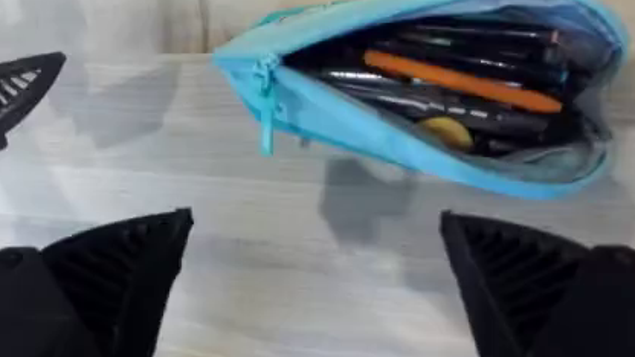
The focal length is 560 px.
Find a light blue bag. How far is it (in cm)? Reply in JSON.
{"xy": [556, 173], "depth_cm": 27.5}
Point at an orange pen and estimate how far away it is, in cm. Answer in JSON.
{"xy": [451, 80], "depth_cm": 32.0}
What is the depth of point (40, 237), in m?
0.476
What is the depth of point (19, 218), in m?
0.482
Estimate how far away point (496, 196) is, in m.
0.356
